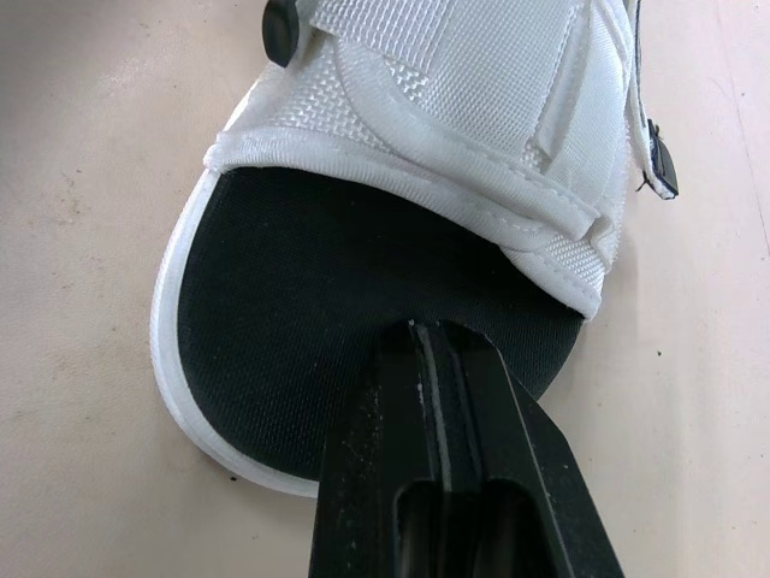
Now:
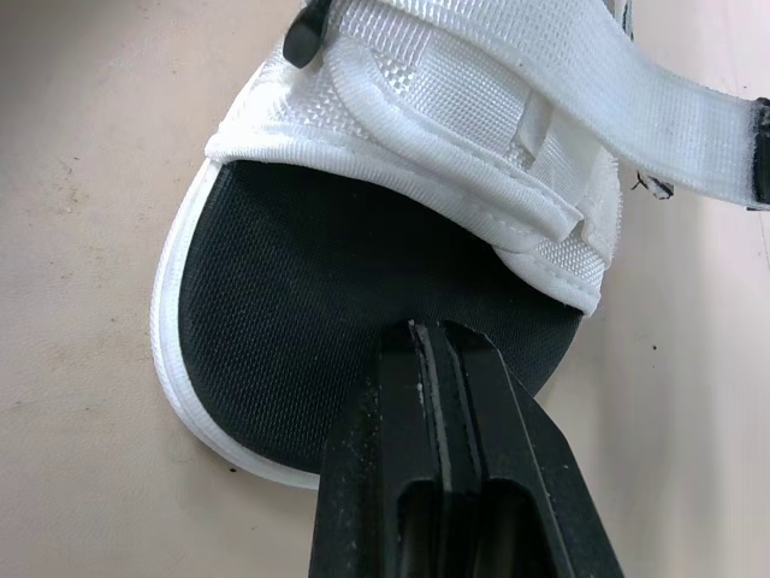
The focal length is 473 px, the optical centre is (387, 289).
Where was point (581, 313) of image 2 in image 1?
[582, 317]
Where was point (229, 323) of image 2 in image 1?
[228, 330]
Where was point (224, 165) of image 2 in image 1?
[222, 174]
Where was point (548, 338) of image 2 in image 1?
[548, 344]
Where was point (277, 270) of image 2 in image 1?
[276, 277]
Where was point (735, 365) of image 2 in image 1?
[741, 371]
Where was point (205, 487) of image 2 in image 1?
[205, 496]
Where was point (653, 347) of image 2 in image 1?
[658, 353]
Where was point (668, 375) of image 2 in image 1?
[672, 381]
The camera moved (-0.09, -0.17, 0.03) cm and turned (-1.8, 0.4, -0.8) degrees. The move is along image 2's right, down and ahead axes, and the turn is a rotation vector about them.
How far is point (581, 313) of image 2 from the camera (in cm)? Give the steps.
Same point in image 1: (582, 317)
Lens distortion: small
With the camera's turn undone = (582, 317) rotated by (1.8, -0.4, 0.8) degrees = (578, 305)
Disparity in y = 305 - 313 = -8 px, too small to triangulate
Depth by eye ≈ 12.1 cm
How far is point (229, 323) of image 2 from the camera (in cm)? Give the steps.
Same point in image 1: (228, 330)
Lens distortion: small
With the camera's turn undone = (228, 330) rotated by (1.8, -0.4, 0.8) degrees = (224, 313)
Disparity in y = 313 - 323 = -10 px
Pixels from centre = 313 - 289 = 24 px
Depth = (focal length × move down - pixels from centre × move ahead) / disparity = (473 × (-0.17) - 24 × 0.03) / (-10) = (-80.41 - 0.72) / (-10) = -81.13 / (-10) = 8.1 cm
